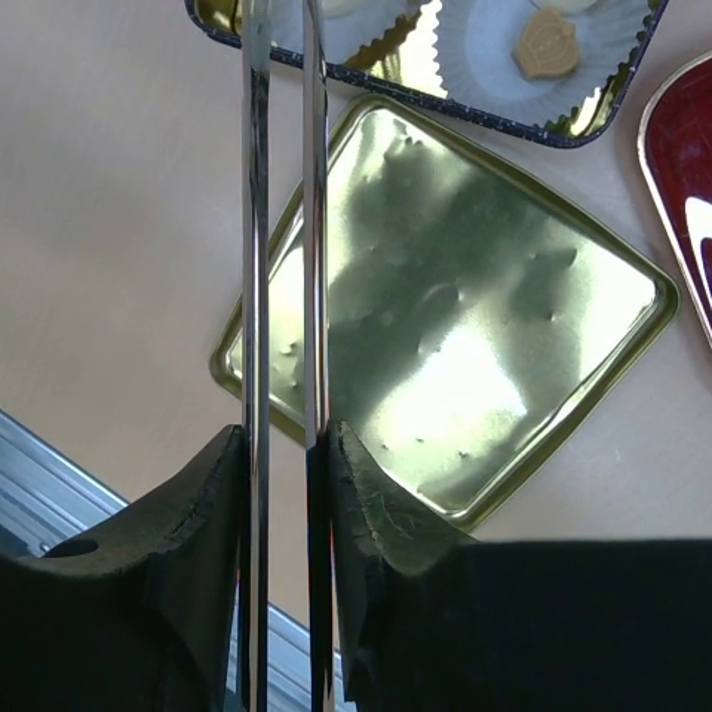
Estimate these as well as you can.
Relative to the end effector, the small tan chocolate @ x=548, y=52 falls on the right.
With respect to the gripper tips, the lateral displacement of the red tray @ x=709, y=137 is 171 mm to the right.
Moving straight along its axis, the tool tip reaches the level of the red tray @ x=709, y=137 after 142 mm.
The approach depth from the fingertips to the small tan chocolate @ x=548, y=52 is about 159 mm.
